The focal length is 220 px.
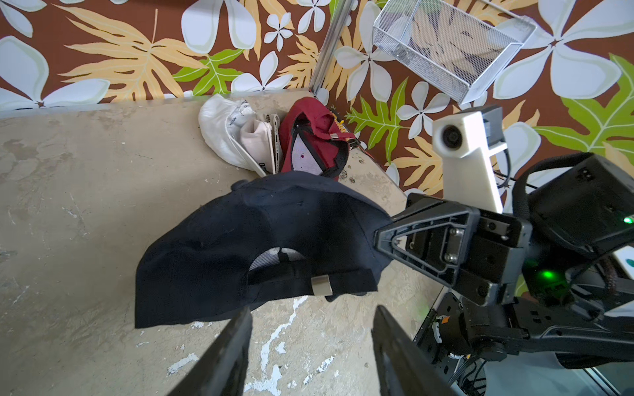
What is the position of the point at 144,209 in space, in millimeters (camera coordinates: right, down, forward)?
(-288, 24, 375)

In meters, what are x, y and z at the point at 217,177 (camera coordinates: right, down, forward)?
(-0.203, -0.034, 0.464)

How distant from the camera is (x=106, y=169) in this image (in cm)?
38.9

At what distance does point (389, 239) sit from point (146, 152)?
48.0cm

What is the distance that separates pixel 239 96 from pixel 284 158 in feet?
1.143

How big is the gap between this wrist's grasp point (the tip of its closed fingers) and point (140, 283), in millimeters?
165

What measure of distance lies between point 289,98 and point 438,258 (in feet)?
2.252

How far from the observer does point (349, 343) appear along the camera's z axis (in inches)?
14.99

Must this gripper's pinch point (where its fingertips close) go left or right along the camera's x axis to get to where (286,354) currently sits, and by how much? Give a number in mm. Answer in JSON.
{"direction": "left", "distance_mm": 44}

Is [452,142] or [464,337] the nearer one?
[452,142]

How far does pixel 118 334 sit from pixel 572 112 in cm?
82.9

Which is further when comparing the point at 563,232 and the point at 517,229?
the point at 563,232

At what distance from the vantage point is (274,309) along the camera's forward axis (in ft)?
1.201

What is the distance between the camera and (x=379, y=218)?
180 millimetres

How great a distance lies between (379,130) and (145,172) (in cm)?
65.1

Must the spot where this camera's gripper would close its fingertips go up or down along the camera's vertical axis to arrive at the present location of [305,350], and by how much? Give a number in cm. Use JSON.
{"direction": "down", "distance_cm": 18.0}

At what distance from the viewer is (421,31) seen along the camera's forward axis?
0.574 metres

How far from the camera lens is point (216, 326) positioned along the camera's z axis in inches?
12.74

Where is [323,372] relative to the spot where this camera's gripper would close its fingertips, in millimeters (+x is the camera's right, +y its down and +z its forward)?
(13, 207, 247)

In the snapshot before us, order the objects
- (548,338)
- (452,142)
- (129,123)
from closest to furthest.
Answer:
(452,142)
(548,338)
(129,123)

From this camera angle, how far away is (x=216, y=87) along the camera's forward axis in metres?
0.628

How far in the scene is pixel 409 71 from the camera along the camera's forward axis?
62.5 centimetres

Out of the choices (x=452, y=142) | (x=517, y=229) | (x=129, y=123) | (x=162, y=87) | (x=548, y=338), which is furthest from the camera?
(x=162, y=87)

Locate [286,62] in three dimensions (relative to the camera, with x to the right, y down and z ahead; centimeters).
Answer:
(-9.3, -40.2, 72.3)

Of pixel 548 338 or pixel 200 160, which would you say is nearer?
pixel 548 338

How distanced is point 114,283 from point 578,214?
52.0 cm

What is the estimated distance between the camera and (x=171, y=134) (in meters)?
0.481
